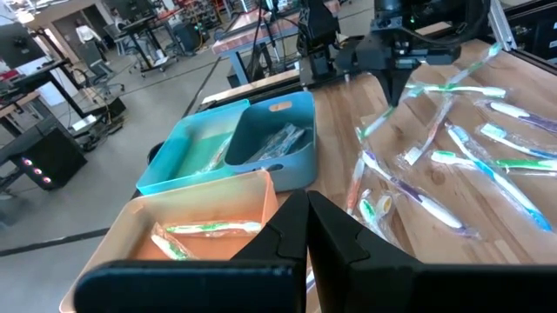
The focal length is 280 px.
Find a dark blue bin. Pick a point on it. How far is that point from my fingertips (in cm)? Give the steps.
Where the fingertips would meet: at (306, 208), depth ≈ 11.0 cm
Dark blue bin: at (289, 109), depth ≈ 56.6 cm
Ahead = object depth − fingertip depth = 56.6 − 11.0 = 45.6 cm
Right of the fingertips ≈ 0.8 cm
Down from the fingertips ≈ -11.9 cm
Distance = √(ahead² + right² + down²) = √(45.6² + 0.8² + (-11.9)²) = 47.1 cm
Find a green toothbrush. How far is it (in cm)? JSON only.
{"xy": [444, 156], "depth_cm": 39.4}
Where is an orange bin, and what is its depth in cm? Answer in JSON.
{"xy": [237, 198], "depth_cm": 44.8}
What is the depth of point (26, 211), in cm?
280.5
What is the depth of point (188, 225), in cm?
45.2
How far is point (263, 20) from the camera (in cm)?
164.7
